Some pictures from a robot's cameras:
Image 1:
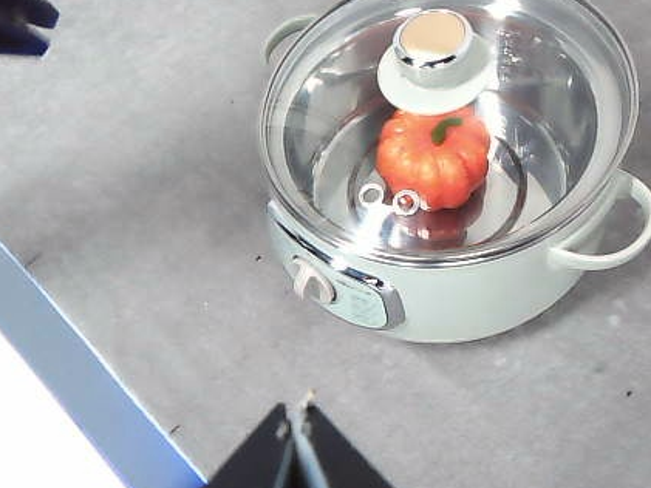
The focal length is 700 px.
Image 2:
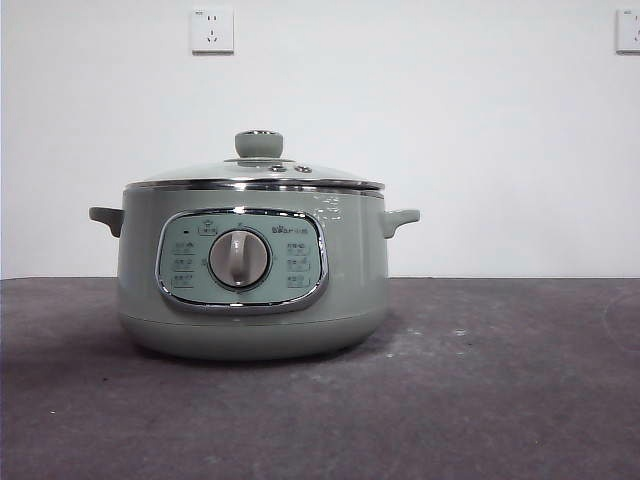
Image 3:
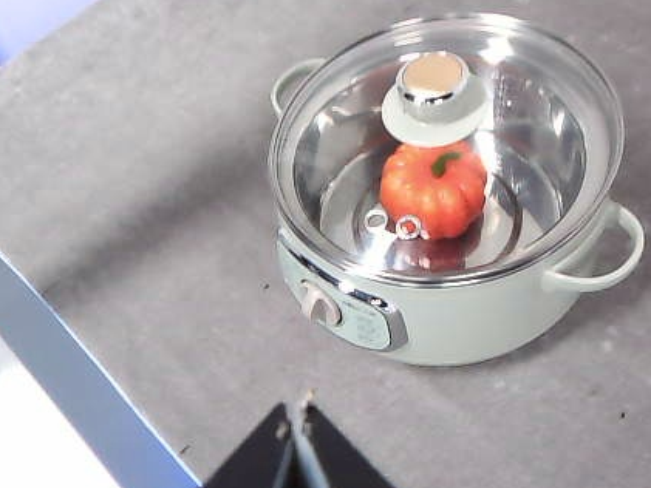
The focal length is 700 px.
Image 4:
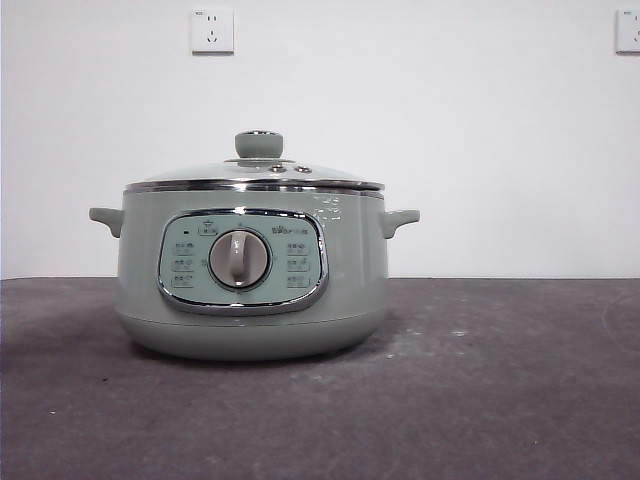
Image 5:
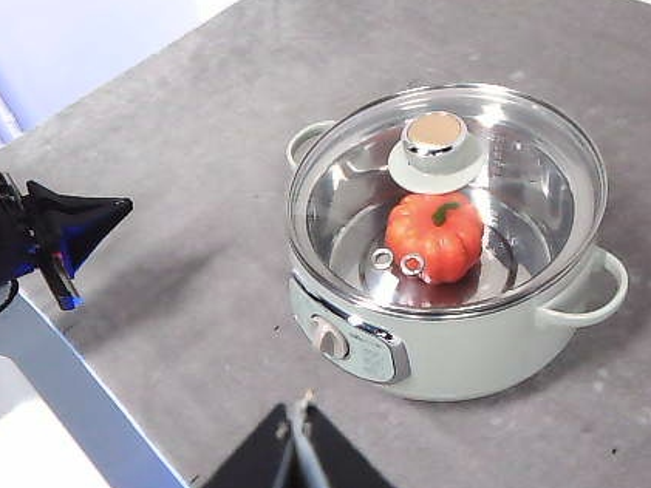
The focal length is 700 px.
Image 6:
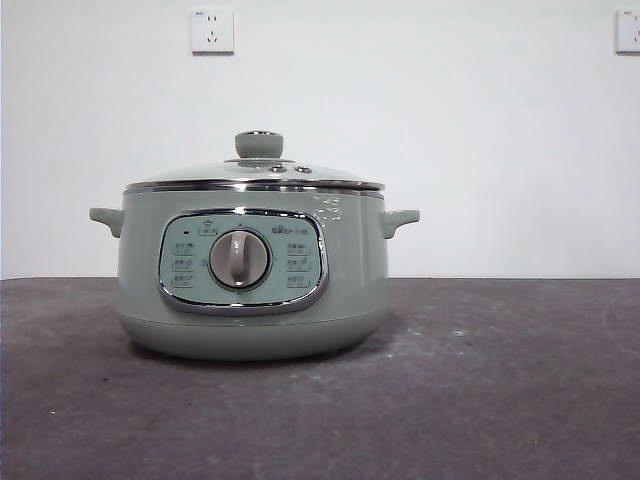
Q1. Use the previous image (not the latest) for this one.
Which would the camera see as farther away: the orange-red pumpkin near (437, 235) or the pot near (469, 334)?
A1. orange-red pumpkin

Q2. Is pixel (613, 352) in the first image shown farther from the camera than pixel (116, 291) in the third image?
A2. No.

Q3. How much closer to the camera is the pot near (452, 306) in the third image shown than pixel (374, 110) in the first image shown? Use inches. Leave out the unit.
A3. 4.8

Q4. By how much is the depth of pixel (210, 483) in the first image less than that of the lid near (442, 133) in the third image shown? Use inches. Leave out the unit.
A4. 14.5

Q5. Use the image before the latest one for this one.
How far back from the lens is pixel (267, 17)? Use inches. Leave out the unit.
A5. 39.3

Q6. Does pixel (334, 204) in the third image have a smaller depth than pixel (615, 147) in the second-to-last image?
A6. Yes.

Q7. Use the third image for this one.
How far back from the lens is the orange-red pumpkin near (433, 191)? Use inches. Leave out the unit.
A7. 20.3

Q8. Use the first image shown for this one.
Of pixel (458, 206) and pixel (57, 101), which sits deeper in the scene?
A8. pixel (57, 101)

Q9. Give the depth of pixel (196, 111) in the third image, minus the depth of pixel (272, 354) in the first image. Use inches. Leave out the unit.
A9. 8.3

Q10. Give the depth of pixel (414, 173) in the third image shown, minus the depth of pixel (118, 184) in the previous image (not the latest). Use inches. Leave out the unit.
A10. -11.2

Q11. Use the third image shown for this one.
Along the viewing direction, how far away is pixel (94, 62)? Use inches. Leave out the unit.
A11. 32.5

